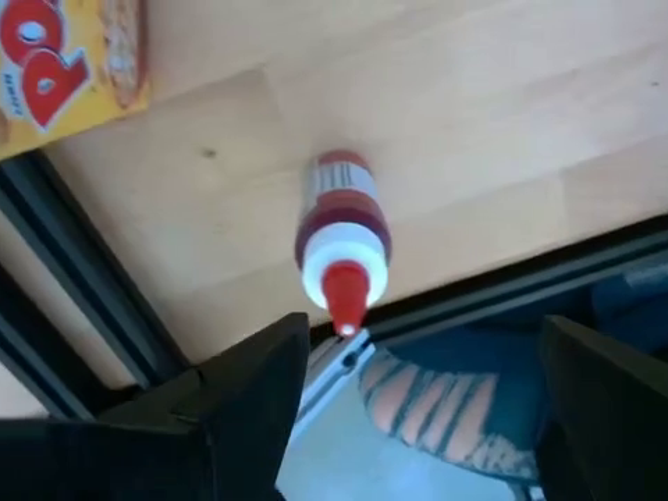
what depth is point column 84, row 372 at 27.6 centimeters
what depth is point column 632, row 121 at 21.4 centimeters
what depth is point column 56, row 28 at 13.7 centimeters
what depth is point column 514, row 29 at 19.5 centimeters
